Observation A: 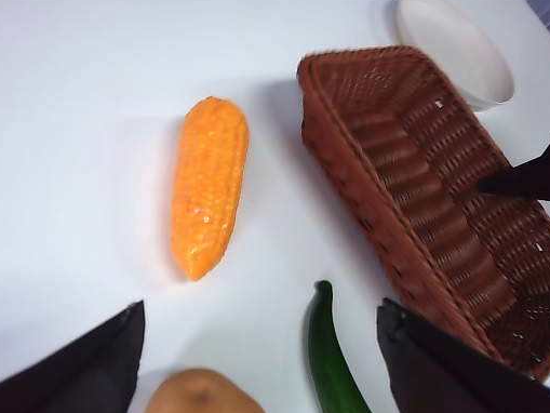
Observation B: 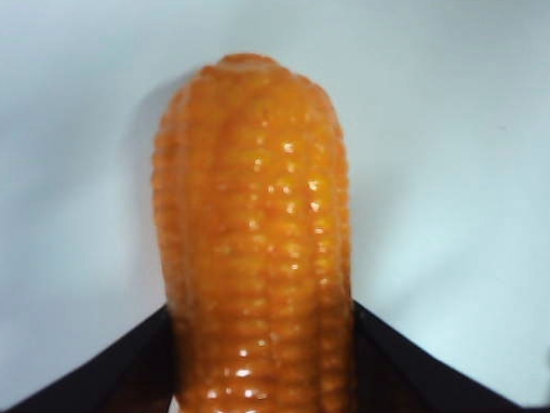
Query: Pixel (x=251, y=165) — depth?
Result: About 102mm from the camera.
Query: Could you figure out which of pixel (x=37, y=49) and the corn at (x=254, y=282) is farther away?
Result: Pixel (x=37, y=49), by depth.
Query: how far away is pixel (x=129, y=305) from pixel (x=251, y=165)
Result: About 78mm.
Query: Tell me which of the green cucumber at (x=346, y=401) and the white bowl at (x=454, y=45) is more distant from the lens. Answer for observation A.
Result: Looks like the white bowl.
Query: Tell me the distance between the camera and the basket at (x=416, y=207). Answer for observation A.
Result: Maybe 440mm.
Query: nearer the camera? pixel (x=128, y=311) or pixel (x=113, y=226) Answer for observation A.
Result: Pixel (x=128, y=311) is nearer.
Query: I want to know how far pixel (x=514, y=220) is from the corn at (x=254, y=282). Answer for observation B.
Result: Close to 117mm.
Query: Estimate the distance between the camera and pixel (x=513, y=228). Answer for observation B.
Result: Roughly 176mm.
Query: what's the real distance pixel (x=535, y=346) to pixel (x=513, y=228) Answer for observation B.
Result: Approximately 41mm.
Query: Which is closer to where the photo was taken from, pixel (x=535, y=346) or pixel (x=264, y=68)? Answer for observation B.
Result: Pixel (x=264, y=68).
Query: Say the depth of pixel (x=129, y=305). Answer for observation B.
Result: Estimated at 155mm.
